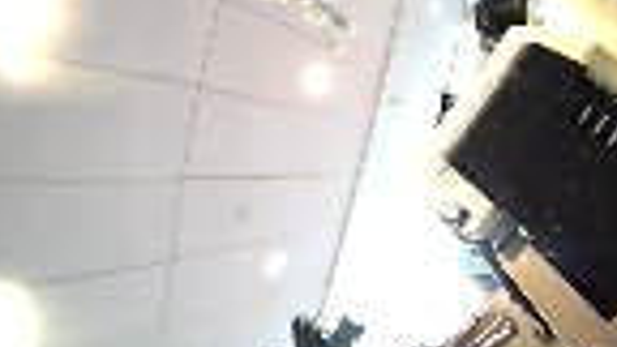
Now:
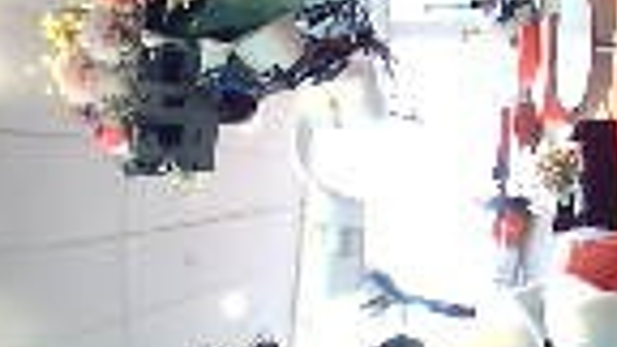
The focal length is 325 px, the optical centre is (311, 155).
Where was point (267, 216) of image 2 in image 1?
[321, 181]
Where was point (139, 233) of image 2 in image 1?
[197, 179]
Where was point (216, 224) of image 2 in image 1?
[272, 182]
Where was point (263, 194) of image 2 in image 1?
[321, 159]
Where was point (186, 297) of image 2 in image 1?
[232, 249]
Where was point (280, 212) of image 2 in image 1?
[334, 179]
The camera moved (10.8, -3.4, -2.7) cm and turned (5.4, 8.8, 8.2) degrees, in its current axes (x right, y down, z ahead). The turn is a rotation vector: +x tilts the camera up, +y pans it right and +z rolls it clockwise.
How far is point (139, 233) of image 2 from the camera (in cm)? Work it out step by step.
Same point in image 1: (197, 179)
Lens distortion: too large to triangulate
Estimated depth ~ 189.0 cm
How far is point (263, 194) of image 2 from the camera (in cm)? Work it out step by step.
Same point in image 1: (321, 159)
Lens distortion: small
Corrected for the turn = (321, 159) rotated by (-5.4, -8.8, -8.2) degrees = (274, 192)
Parallax in x = 274 - 263 = 11 px
Pixels from centre = 274 - 311 = -37 px
Depth = (focal length * move right - pixels from centre * move ahead) / parallax = (325 * 10.8 - (-37) * (-2.7)) / 11 = (3510 - 99.9) / 11 = 3410.1 / 11 = 310.0 cm
